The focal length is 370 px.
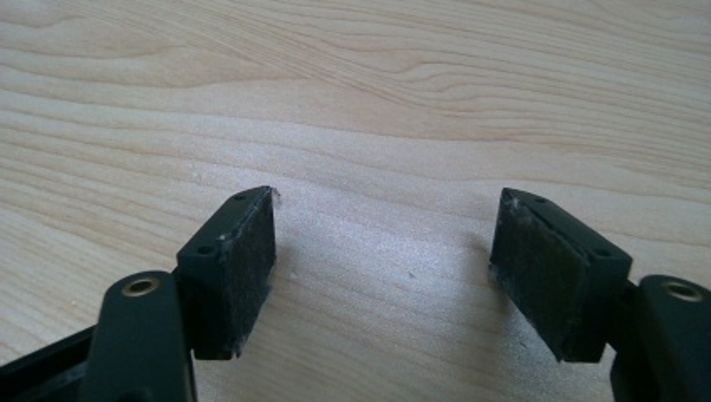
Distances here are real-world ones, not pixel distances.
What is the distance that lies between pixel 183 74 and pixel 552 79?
5.53 inches

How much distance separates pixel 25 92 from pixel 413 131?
5.66 inches

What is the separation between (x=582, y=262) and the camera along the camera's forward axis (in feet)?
0.203

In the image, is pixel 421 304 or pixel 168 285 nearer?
pixel 168 285

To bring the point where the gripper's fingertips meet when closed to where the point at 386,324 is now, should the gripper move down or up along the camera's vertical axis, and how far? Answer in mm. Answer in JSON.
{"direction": "down", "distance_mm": 24}

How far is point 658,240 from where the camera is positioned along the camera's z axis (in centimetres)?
10.6

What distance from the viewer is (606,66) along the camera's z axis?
0.459 feet

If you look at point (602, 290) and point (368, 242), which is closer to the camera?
point (602, 290)

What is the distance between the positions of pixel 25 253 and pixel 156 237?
37 millimetres

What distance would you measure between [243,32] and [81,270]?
4.20 inches

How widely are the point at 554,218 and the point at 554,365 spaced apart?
42 millimetres

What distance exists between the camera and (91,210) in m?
0.111

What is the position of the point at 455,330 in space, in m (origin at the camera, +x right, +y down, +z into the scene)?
(0.026, 0.033, 0.094)

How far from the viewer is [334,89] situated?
0.135 meters

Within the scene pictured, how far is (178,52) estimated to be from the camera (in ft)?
0.474

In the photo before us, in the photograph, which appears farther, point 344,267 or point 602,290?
point 344,267

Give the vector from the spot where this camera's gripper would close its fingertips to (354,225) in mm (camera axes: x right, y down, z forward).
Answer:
(-9, -1, -4)

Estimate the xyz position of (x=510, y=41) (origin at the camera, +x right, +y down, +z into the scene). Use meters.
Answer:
(0.064, -0.065, 0.147)

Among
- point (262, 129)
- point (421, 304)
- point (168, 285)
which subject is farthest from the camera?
point (262, 129)

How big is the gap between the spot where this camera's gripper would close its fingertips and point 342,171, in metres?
0.022

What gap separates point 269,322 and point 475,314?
2.13 inches

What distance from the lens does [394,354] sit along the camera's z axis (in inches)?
3.58

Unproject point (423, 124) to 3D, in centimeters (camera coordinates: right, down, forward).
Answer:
(2.4, -2.7, 12.6)

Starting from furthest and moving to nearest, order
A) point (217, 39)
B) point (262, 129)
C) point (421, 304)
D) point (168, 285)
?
point (217, 39) > point (262, 129) > point (421, 304) > point (168, 285)

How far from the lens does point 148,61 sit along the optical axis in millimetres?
143

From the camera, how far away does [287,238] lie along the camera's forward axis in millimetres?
106

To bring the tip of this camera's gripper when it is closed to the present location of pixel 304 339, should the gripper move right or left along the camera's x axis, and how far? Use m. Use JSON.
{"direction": "left", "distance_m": 0.022}
